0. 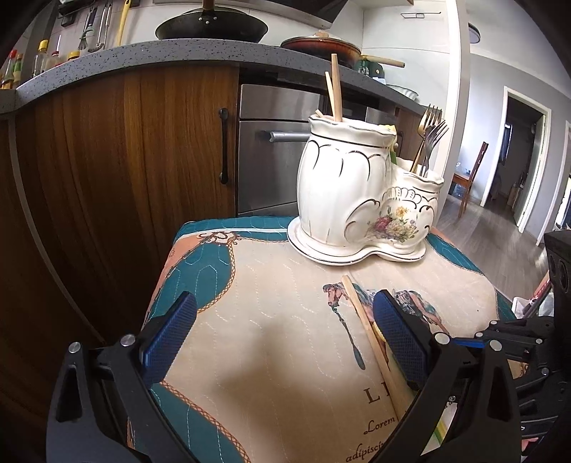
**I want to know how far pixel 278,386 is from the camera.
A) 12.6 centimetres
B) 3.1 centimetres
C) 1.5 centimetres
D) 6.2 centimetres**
A)

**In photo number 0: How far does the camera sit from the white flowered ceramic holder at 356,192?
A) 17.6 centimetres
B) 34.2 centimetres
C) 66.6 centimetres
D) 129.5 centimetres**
A)

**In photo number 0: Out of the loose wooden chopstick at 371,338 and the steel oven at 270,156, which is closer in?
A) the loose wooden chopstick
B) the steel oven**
A)

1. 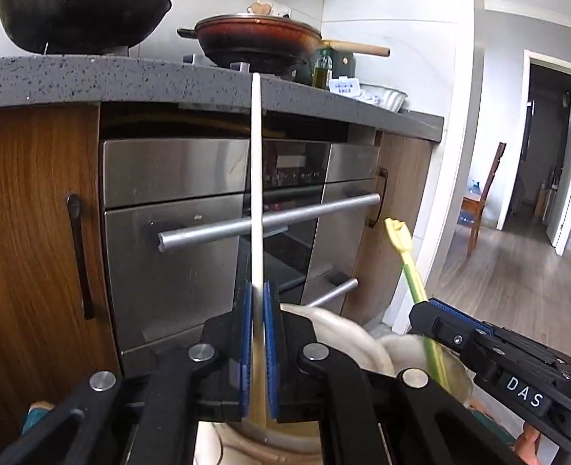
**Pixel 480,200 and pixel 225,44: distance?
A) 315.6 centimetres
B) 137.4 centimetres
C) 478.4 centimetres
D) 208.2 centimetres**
D)

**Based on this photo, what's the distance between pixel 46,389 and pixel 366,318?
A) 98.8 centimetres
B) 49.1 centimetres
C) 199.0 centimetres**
A)

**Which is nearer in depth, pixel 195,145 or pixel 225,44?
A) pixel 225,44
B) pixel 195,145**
B)

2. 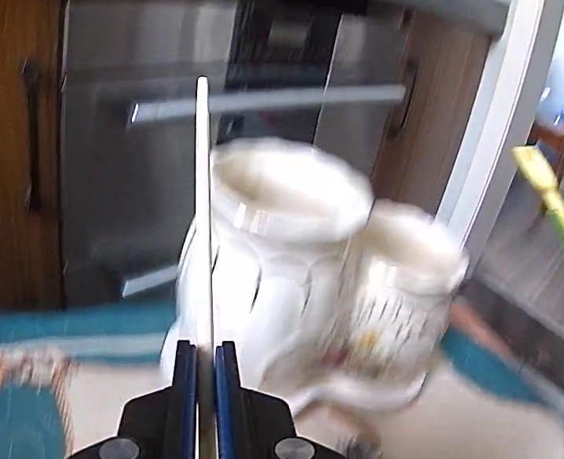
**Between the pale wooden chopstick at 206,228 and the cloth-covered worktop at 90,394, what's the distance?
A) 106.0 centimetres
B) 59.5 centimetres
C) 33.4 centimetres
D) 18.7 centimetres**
D)

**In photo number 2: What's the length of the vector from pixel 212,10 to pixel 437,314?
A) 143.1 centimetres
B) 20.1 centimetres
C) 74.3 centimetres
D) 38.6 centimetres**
D)

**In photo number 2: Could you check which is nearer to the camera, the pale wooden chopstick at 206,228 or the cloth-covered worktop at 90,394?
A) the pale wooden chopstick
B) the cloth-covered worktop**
A)

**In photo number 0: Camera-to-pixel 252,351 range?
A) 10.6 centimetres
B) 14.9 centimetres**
B)

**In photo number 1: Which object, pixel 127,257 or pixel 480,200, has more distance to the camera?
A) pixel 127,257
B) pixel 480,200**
B)

